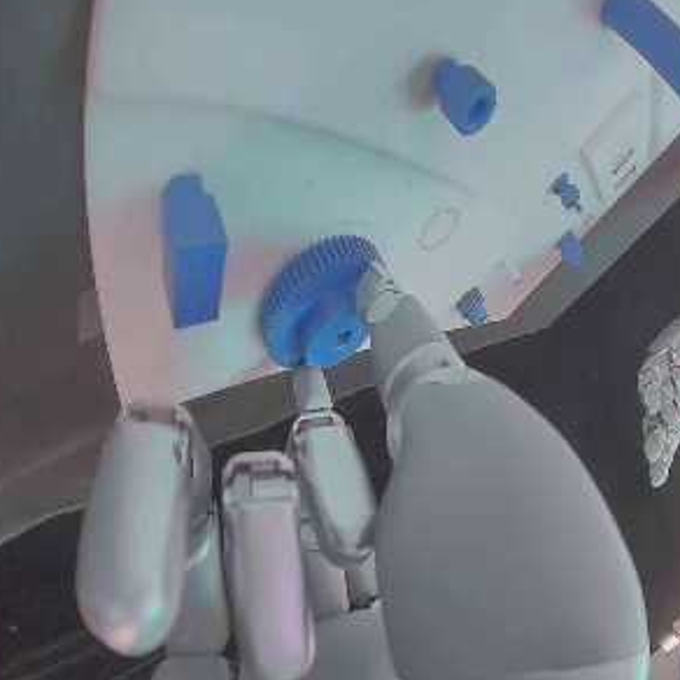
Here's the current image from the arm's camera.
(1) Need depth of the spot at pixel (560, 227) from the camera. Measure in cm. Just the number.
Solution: 23.4
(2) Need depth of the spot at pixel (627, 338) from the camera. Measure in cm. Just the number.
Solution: 60.2
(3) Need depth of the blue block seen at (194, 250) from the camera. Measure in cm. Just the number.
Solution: 6.7
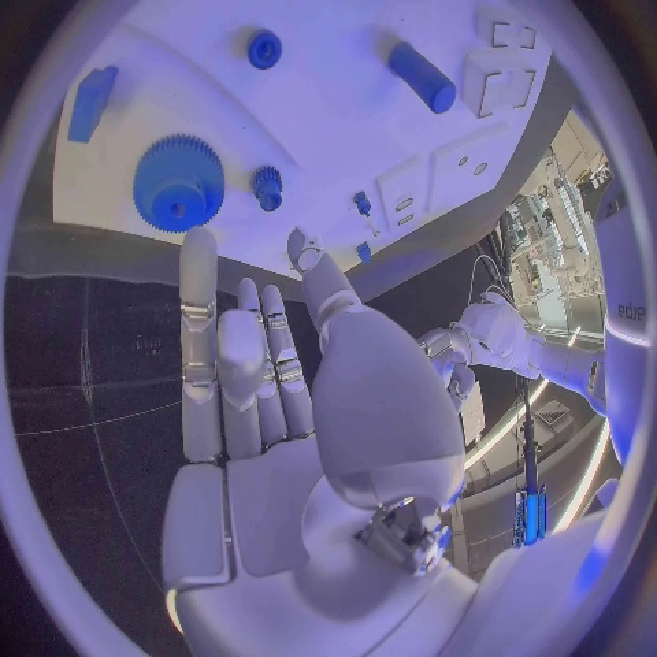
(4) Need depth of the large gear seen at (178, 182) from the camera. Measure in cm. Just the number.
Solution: 7.2
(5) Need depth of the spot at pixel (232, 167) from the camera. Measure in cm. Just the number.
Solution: 10.0
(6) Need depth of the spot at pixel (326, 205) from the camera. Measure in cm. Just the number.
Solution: 17.7
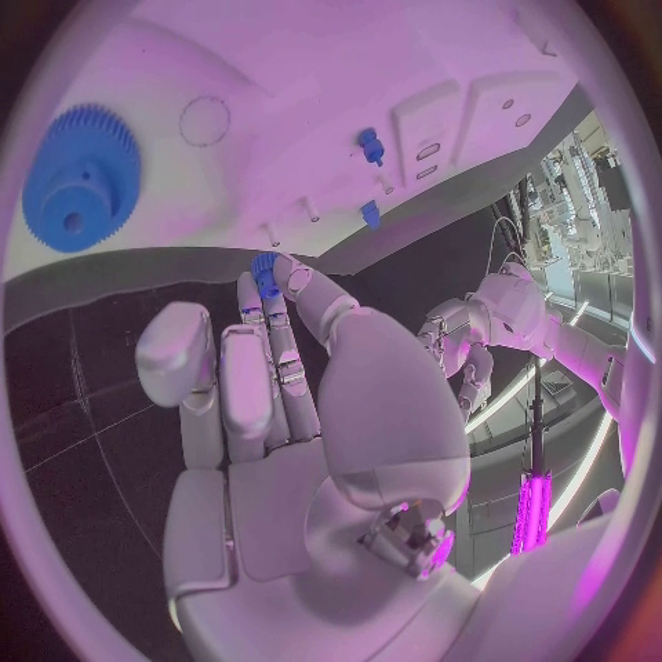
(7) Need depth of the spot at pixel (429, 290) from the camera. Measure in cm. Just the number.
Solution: 64.4
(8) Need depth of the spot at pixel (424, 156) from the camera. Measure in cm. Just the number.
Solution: 13.5
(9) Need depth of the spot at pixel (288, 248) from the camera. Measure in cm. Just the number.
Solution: 24.0
